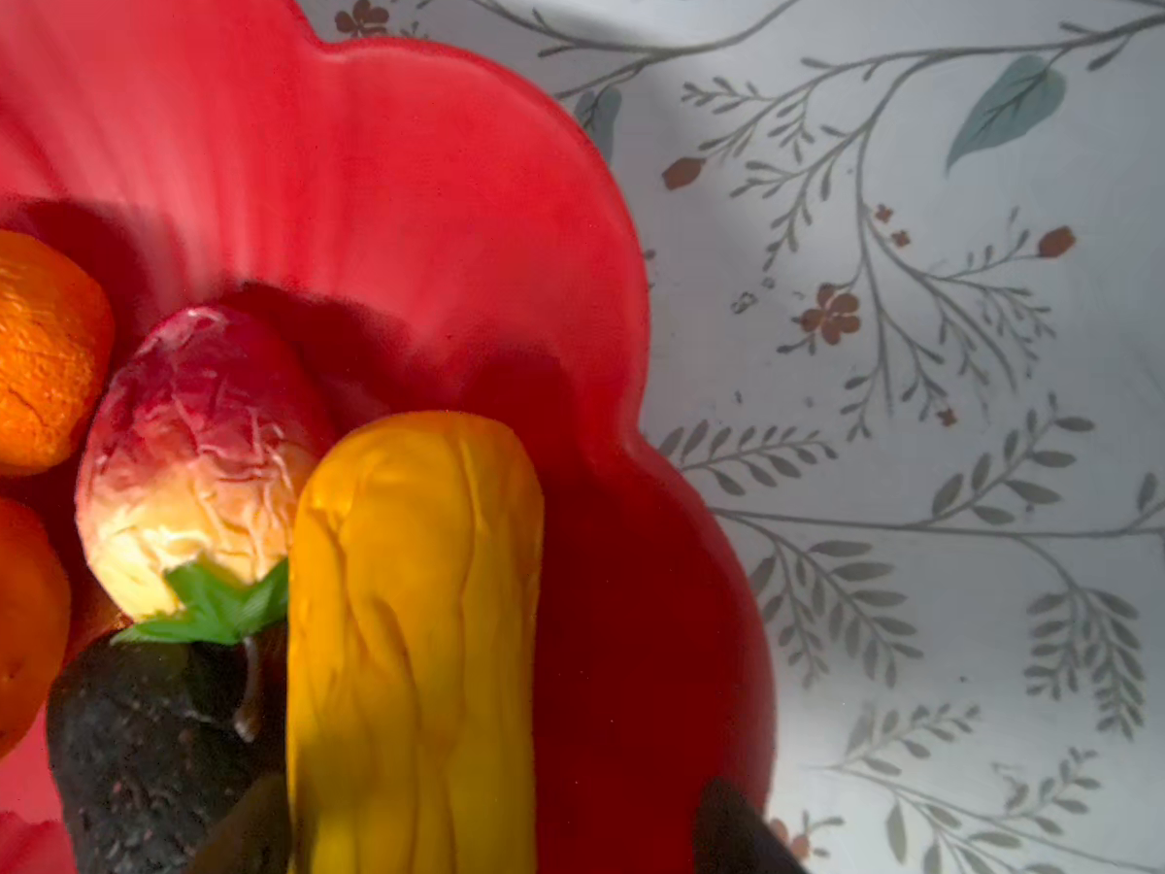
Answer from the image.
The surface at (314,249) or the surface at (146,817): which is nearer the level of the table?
The surface at (314,249)
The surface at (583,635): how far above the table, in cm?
3.2 cm
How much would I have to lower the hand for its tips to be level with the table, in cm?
6.1 cm
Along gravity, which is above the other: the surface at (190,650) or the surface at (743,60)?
The surface at (190,650)
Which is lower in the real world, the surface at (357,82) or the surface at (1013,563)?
The surface at (1013,563)
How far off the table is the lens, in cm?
15.8 cm
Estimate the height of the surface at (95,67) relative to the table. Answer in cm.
3.9 cm
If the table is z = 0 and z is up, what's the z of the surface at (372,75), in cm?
4.7 cm
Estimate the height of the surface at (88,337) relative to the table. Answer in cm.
2.9 cm
